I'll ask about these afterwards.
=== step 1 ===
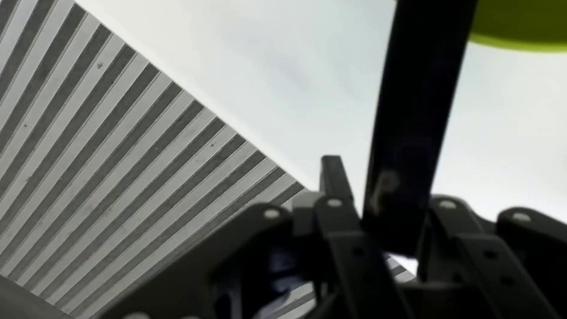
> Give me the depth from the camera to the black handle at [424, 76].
Roughly 10.8 cm from the viewpoint.
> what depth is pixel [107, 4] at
I'd estimate 23.3 cm.
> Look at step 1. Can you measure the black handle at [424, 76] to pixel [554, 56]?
Estimated: 14.2 cm.
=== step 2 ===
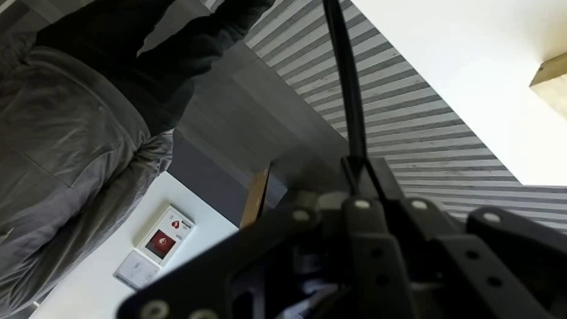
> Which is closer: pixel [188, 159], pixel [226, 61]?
Pixel [226, 61] is the nearer one.
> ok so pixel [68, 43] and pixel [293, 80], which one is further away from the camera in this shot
Pixel [293, 80] is further.
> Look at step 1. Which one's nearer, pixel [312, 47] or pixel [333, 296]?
That's pixel [333, 296].
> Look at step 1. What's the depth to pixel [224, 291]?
I'd estimate 9.8 cm.
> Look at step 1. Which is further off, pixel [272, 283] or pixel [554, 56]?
I think pixel [554, 56].
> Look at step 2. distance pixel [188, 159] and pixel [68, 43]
Roughly 396.5 cm in a straight line.
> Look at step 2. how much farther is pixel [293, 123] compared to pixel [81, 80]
Around 188.1 cm, I think.
